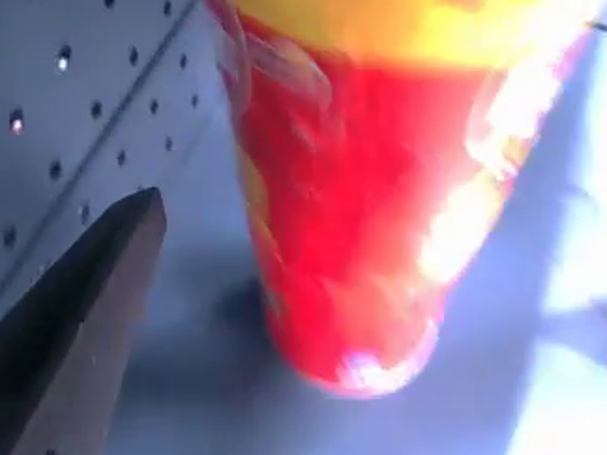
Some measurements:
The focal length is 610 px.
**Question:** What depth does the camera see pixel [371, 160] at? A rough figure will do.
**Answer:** 4 in

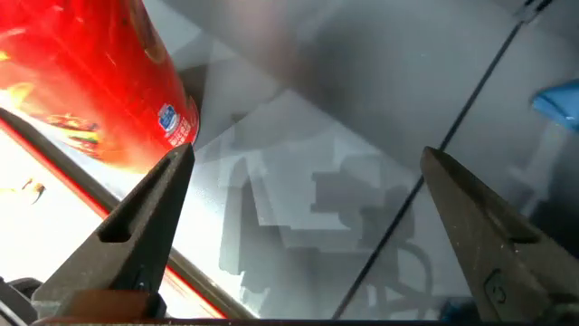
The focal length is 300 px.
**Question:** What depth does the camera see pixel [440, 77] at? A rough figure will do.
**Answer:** 9 in

